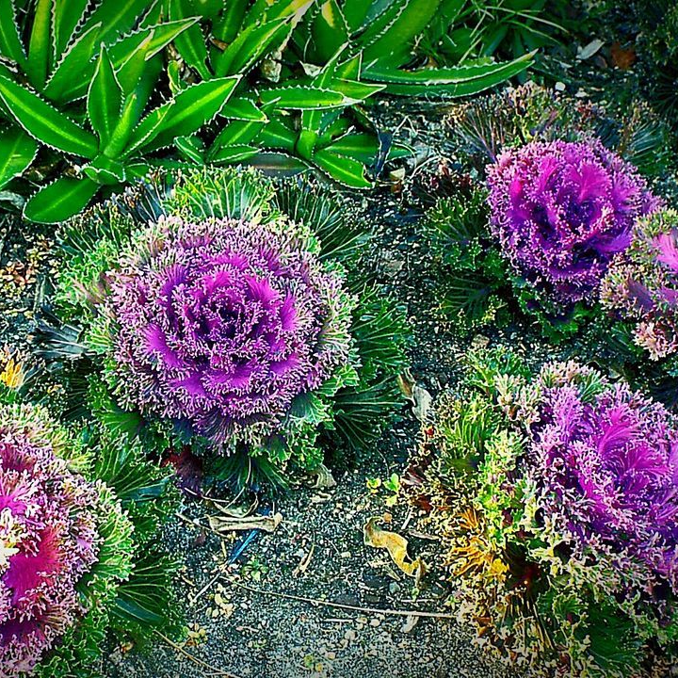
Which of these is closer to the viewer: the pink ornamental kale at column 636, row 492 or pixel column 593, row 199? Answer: The pink ornamental kale at column 636, row 492, by the look of it.
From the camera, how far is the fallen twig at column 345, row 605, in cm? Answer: Approximately 107.5 cm.
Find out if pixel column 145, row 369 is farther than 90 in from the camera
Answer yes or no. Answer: No.
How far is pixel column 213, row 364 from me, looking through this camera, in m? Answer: It's about 1.031 m away.
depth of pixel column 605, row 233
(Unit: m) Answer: I'd estimate 1.170 m.
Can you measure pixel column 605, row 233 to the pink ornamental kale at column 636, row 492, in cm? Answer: It comes to 28.4 cm.
